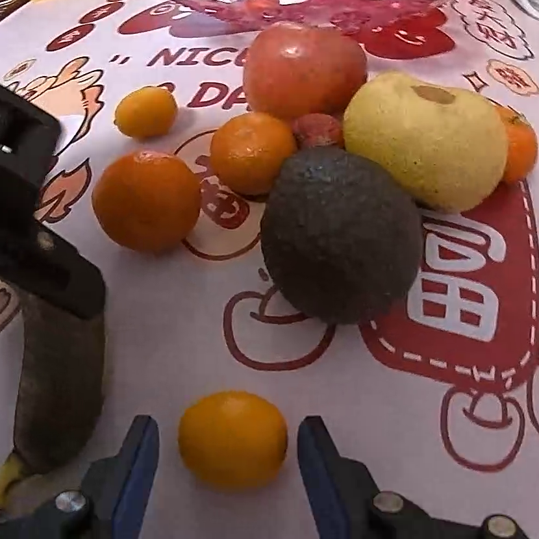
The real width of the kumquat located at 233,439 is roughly 3 cm.
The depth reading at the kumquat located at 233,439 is 11 cm.
